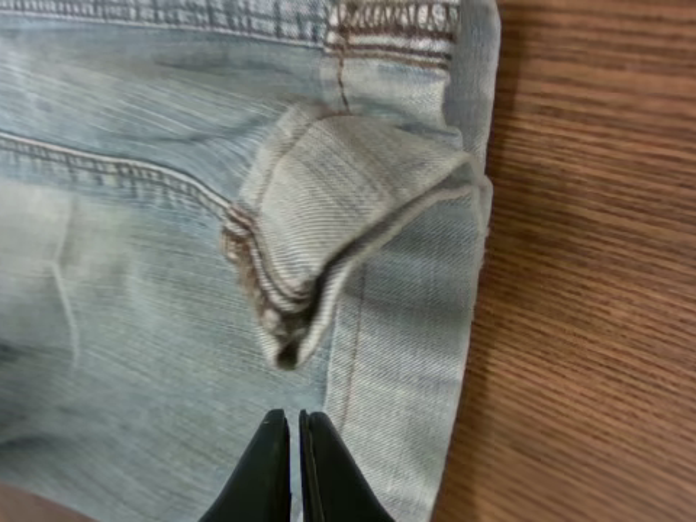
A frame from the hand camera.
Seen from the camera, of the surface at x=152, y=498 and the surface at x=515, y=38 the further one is the surface at x=152, y=498.
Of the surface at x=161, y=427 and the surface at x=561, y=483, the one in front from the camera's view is the surface at x=561, y=483.
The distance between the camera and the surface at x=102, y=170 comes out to 16.1 centimetres.
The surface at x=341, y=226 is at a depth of 10.7 centimetres.
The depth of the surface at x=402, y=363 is 13.1 centimetres.
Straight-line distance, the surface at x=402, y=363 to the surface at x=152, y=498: 11.6 centimetres.
